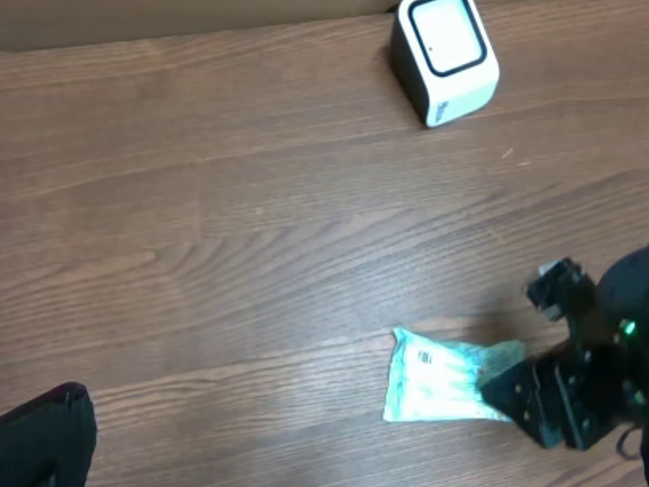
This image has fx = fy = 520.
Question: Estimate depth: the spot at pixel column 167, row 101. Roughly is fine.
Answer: 580 mm

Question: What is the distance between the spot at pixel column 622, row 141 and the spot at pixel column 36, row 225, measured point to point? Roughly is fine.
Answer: 651 mm

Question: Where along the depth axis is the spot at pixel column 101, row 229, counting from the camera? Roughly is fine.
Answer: 532 mm

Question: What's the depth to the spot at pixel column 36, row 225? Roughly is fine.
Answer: 531 mm

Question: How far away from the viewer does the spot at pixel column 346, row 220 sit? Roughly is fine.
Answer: 546 mm

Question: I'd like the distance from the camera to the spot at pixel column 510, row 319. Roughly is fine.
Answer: 521 mm

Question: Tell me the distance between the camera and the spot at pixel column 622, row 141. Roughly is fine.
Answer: 593 mm

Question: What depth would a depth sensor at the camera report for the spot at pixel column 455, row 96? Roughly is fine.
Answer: 536 mm

